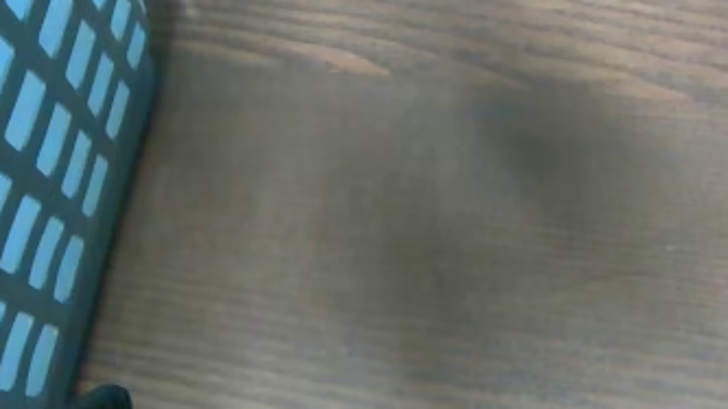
From where the camera is, is the spot at (250,36) the more distant one compared to the spot at (123,68)? Yes or no?
=> yes
Depth of the spot at (276,7) minus depth of the spot at (654,379)?
=> 9.1 cm
I need to know which is nearer the camera, the spot at (490,193) or the spot at (51,103).
=> the spot at (51,103)
Can you tell how far the spot at (116,359) is from the camera?
=> 33.6 cm
